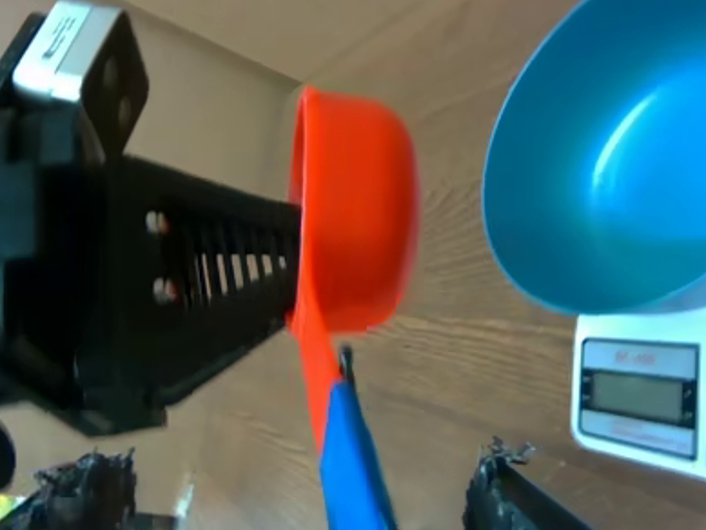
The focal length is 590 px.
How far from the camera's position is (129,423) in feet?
0.550

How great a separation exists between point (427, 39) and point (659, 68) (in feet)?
1.218

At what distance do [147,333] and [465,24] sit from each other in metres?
0.546

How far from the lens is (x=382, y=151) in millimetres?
136

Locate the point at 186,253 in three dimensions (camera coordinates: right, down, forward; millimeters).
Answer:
(-48, -3, 166)

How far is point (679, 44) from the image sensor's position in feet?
1.014

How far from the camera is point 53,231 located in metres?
0.131

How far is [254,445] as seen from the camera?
0.761 metres

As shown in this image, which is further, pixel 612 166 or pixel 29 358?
pixel 612 166

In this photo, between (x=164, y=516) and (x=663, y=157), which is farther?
(x=164, y=516)

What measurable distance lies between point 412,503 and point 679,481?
8.61 inches

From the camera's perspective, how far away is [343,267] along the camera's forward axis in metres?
0.133

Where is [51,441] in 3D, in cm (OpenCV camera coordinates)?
(-45.3, 26.6, 84.4)

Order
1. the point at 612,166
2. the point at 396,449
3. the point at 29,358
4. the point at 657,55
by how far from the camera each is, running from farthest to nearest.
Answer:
the point at 396,449 > the point at 612,166 > the point at 657,55 > the point at 29,358

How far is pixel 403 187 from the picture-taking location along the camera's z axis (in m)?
0.137

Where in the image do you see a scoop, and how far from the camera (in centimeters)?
(353,200), 13.2 centimeters

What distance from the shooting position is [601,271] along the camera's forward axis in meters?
0.323

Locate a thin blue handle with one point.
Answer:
(353, 472)

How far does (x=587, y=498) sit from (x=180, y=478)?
76.7 cm
